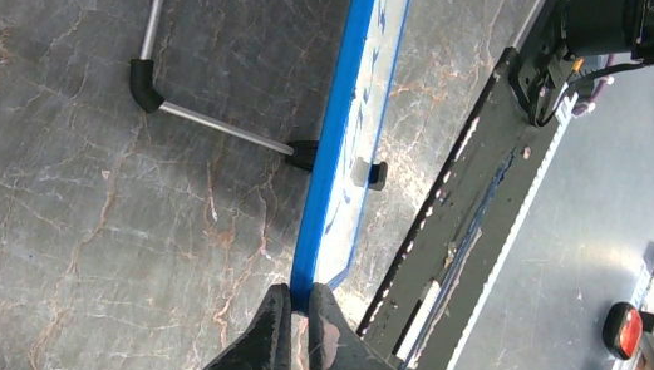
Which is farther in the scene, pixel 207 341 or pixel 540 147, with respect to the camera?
pixel 540 147

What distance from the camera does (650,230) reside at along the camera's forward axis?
774 millimetres

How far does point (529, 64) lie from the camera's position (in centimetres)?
48.9

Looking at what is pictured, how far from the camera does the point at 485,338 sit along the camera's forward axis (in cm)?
50.3

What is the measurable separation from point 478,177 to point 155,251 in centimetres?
29.4

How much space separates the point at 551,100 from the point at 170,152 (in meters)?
0.386

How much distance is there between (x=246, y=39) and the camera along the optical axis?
302 millimetres

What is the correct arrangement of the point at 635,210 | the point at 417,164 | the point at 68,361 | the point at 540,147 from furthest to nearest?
the point at 635,210 → the point at 540,147 → the point at 417,164 → the point at 68,361

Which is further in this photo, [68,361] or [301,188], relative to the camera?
[301,188]

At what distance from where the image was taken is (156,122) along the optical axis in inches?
10.70

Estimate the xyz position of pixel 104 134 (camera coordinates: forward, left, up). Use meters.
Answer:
(0.255, 0.105, 0.023)

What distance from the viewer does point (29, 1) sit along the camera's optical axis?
0.230m

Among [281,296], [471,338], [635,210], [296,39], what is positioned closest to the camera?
[281,296]

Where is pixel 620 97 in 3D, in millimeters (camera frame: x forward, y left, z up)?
(655, -343, 102)

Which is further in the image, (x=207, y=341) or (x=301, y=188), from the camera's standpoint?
(x=301, y=188)

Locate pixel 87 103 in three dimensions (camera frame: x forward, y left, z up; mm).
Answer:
(249, 110, 37)

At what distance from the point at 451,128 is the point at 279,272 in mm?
193

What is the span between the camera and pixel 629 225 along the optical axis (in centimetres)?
71.7

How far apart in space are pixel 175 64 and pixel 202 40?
21 millimetres

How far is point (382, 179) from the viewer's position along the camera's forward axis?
343mm

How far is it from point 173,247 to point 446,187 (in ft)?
0.782

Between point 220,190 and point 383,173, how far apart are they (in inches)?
4.06

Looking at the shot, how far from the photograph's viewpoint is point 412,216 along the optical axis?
16.35 inches
